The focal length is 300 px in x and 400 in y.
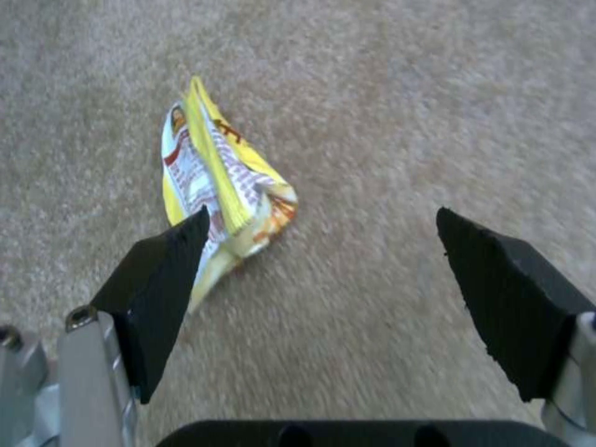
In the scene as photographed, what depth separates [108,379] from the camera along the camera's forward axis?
0.061 meters

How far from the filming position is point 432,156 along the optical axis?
19.8cm

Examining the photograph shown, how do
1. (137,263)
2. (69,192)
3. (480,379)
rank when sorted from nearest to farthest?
(137,263)
(480,379)
(69,192)

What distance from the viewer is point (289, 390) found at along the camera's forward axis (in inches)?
5.94

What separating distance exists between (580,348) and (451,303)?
97 mm

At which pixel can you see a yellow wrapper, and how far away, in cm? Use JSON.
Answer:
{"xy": [216, 179], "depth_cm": 16.8}

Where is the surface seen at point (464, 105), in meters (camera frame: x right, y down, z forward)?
(0.117, -0.062, 0.212)

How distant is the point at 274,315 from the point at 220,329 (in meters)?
0.029

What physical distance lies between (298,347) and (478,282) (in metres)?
0.090

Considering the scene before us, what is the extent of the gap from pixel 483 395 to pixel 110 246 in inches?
8.52

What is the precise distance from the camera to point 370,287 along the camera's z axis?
0.168m

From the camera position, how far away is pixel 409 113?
0.211m

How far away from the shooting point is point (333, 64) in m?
0.229

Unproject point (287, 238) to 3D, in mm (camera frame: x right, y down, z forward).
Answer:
(-7, 7, 180)

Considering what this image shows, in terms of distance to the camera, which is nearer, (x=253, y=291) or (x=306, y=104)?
(x=253, y=291)

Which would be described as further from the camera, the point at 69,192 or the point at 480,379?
the point at 69,192

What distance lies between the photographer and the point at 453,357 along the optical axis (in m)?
0.154

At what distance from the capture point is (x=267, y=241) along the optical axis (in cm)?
17.5
